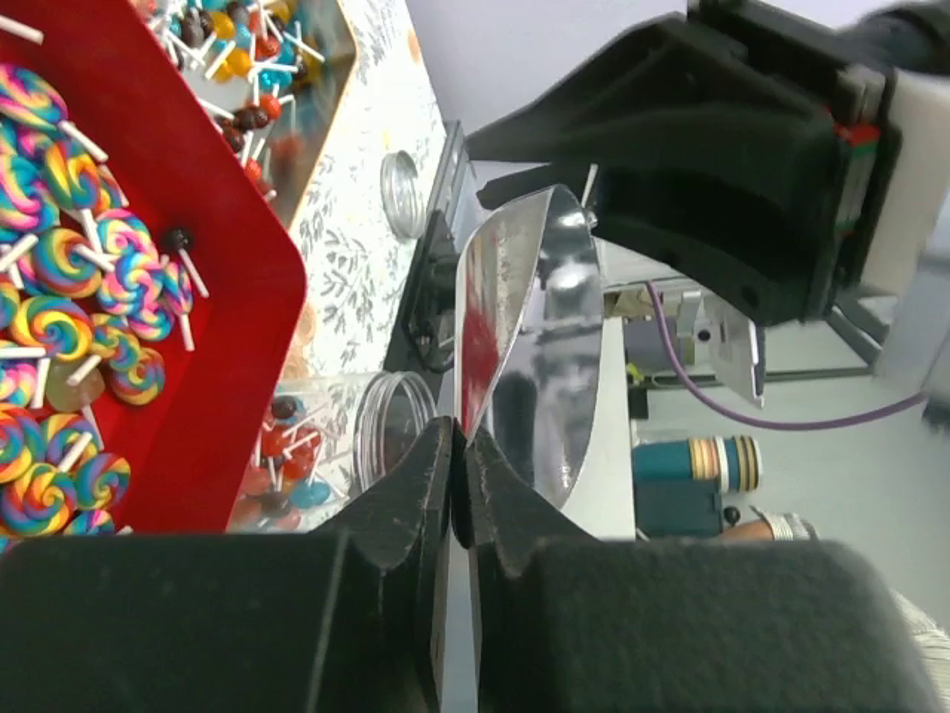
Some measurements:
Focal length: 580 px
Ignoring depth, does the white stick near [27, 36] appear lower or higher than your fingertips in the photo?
In the photo, the white stick near [27, 36] appears higher than the fingertips.
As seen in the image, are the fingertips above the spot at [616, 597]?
Yes.
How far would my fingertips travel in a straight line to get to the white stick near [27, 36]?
0.196 meters from the fingertips.
